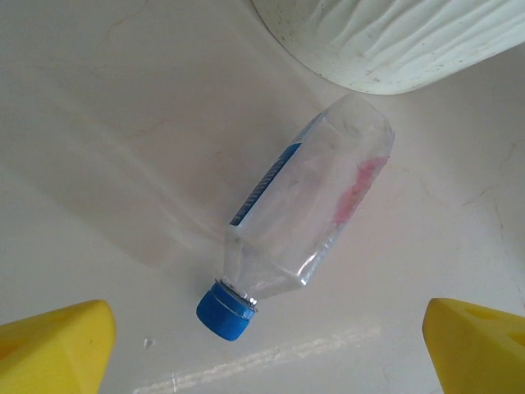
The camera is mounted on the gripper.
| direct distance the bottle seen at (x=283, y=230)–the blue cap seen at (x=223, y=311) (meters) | 0.055 |
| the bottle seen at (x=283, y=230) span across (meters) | 0.055 |
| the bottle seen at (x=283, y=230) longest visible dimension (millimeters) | 165 |
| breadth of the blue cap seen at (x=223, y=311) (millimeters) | 29 |
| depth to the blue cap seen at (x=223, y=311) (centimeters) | 17.6 |
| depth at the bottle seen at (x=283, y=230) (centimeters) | 18.2 |
